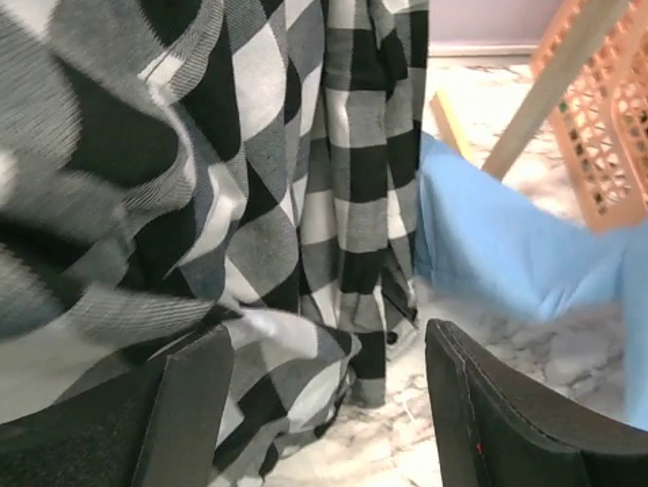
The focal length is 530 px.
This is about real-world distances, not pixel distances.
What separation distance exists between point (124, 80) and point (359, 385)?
0.38m

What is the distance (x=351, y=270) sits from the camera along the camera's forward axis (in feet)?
1.41

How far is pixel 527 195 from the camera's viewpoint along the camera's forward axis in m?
0.59

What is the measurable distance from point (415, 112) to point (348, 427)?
10.70 inches

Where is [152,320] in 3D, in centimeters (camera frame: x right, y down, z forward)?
(-3.9, 1.8, 12.5)

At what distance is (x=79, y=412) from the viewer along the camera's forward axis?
8.3 centimetres

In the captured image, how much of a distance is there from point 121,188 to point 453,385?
0.08 meters

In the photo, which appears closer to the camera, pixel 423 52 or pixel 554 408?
pixel 554 408

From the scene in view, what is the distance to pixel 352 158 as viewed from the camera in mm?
384

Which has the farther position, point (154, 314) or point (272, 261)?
point (272, 261)

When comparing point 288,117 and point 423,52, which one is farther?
point 423,52

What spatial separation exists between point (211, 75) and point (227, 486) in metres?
0.17

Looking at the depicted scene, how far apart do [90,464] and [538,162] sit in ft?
2.04

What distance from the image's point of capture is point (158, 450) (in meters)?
0.09

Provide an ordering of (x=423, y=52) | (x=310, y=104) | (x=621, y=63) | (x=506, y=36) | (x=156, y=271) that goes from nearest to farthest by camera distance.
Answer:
(x=156, y=271) < (x=310, y=104) < (x=423, y=52) < (x=621, y=63) < (x=506, y=36)

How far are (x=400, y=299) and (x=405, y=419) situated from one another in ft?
0.36

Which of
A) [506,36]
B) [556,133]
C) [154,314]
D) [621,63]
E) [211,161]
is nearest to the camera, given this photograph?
[154,314]

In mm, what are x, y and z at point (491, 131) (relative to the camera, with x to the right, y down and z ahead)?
(198, -132, 624)

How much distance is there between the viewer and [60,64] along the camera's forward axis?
107mm

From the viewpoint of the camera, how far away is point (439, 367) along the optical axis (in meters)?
0.12

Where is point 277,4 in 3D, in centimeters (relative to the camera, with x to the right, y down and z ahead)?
(-1.9, -9.8, 22.5)

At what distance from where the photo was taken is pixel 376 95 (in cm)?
38.0

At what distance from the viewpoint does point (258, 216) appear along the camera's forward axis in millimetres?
268
